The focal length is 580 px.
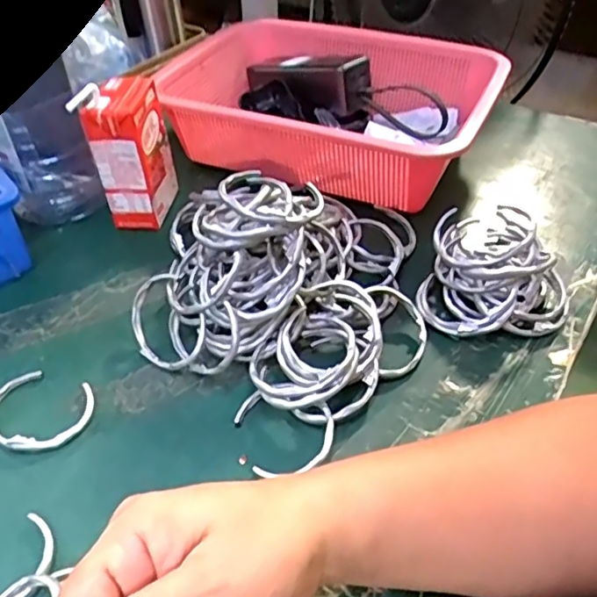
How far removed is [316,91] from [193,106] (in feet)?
0.40

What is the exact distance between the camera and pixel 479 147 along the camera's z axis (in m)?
0.58

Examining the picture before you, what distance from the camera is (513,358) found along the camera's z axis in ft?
1.27

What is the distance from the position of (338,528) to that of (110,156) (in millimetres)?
346

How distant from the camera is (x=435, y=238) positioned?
44.2 centimetres

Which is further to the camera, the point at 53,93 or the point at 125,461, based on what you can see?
the point at 53,93

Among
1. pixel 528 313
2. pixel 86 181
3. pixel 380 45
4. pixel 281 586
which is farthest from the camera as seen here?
pixel 380 45

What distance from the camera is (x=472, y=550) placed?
0.24m

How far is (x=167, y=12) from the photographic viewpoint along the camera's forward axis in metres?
0.65

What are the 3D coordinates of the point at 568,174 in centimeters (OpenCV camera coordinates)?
(25.6, -11.8, 55.0)

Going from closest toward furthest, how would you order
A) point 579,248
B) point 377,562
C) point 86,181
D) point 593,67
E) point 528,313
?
point 377,562 → point 528,313 → point 579,248 → point 86,181 → point 593,67

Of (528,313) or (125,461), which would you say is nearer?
(125,461)

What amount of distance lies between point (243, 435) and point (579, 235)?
1.067ft

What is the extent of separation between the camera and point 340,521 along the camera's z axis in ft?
0.74

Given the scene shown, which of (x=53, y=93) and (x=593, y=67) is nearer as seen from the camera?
(x=53, y=93)

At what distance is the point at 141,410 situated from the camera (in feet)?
1.20

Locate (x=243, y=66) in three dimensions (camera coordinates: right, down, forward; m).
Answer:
(-0.059, -0.250, 0.624)

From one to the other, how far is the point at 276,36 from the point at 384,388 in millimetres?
430

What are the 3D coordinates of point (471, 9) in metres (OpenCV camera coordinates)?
(0.206, -0.345, 0.693)

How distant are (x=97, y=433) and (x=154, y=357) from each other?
62 millimetres

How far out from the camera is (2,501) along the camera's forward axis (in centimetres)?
32.1

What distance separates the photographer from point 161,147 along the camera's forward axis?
50.0 centimetres

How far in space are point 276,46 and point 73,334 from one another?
392 millimetres
